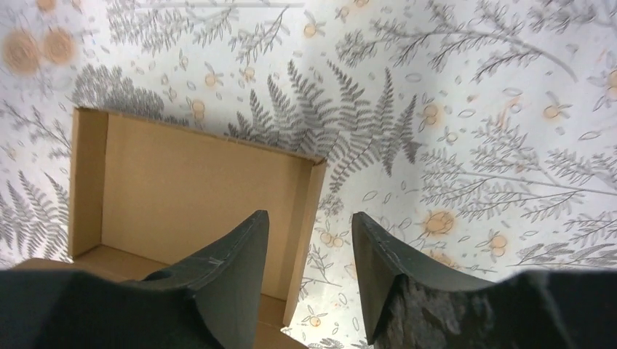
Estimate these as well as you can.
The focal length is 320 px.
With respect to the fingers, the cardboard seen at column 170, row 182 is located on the left.
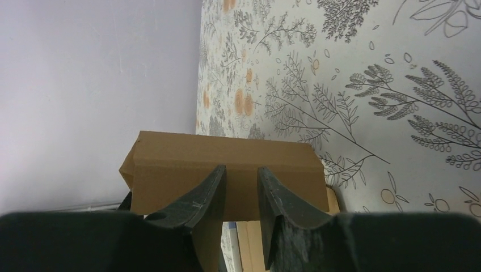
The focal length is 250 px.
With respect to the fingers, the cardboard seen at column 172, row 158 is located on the left.
